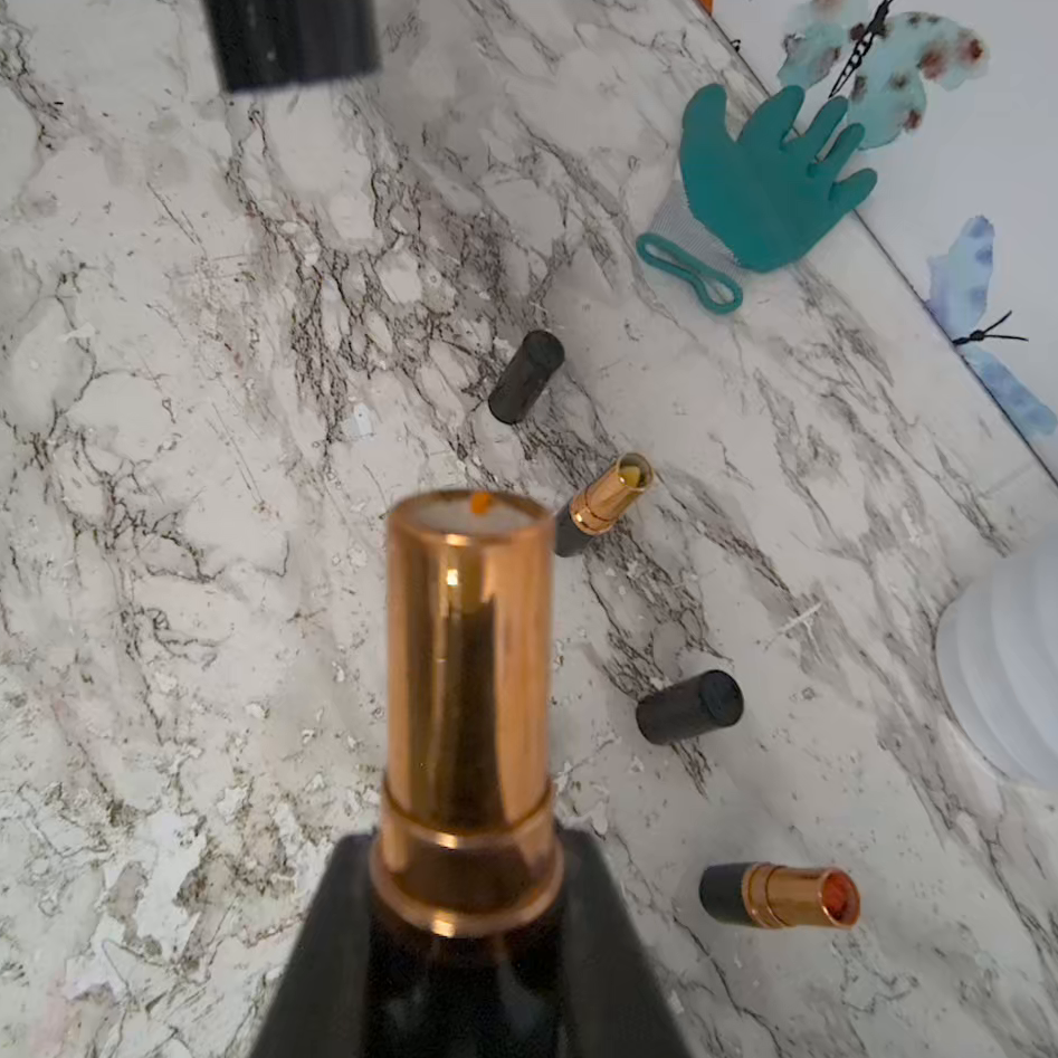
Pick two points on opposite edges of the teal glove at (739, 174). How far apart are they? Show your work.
True size: about 11.3 cm
Endpoints: (684, 115), (809, 249)
Size in pixels = sqrt((809 - 684)^2 + (249 - 115)^2) = 183 px
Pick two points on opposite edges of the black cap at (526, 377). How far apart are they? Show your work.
True size: about 4.7 cm
Endpoints: (500, 421), (552, 335)
Size in pixels = sqrt((552 - 500)^2 + (421 - 335)^2) = 100 px
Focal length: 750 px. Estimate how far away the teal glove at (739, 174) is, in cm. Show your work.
Depth = focal length * true size / size in pixels = 750 * 11.3 / 183 = 46.3 cm
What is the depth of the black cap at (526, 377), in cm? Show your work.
Depth = focal length * true size / size in pixels = 750 * 4.7 / 100 = 35.2 cm
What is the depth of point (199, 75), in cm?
39.5
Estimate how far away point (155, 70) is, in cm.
38.7
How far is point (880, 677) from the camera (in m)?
0.36
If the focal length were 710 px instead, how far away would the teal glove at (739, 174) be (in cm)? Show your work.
Depth = focal length * true size / size in pixels = 710 * 11.3 / 183 = 43.8 cm
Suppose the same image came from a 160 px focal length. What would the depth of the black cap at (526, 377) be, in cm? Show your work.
Depth = focal length * true size / size in pixels = 160 * 4.7 / 100 = 7.5 cm
